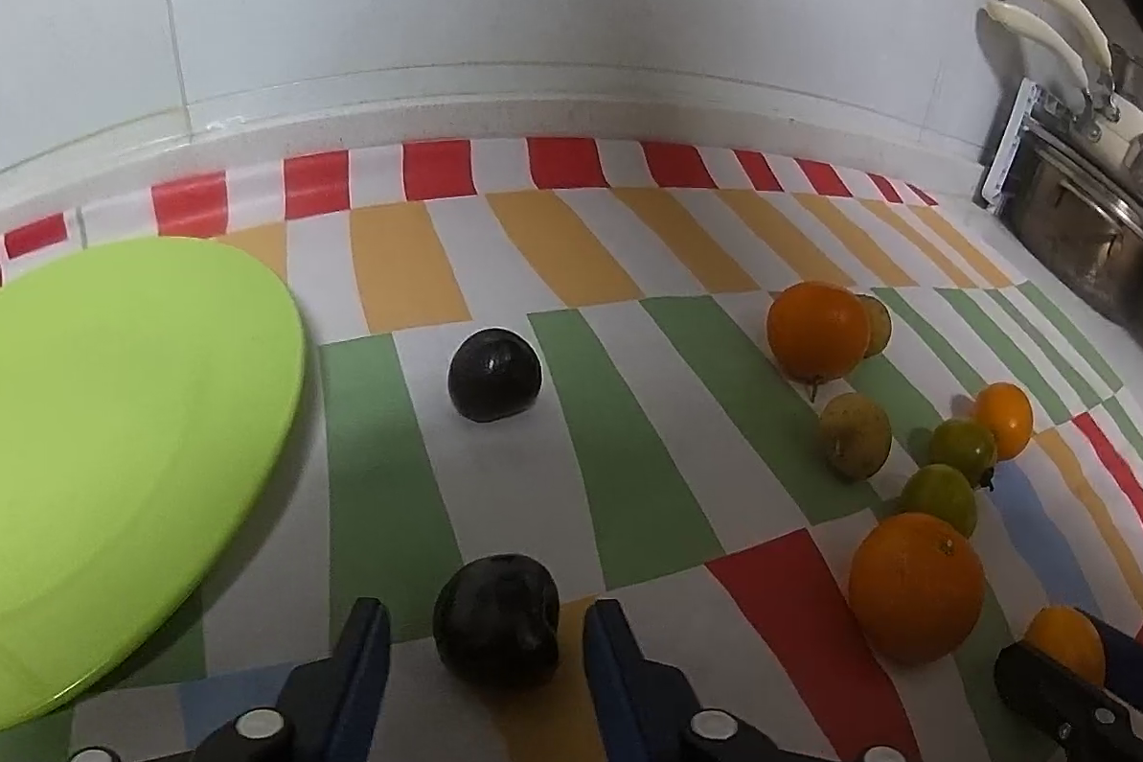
What is the true 3D distance from the lime green plate at pixel column 53, row 467 to the dark plum at pixel column 495, row 622? A rough figure will do. Use a full sentence.
Answer:
Between the lime green plate at pixel column 53, row 467 and the dark plum at pixel column 495, row 622, the distance is 16 centimetres.
How wide is the dark plum at pixel column 495, row 622, for grasping purposes? A rough figure will do. Use a full sentence.
Answer:
Measured across, the dark plum at pixel column 495, row 622 comes to 3 centimetres.
Which object lies further away from the lens, the dark plum at pixel column 495, row 622 or the lime green plate at pixel column 53, row 467? Use a full sentence.
Answer:
Of the pair the dark plum at pixel column 495, row 622 and the lime green plate at pixel column 53, row 467, the one farther out is the lime green plate.
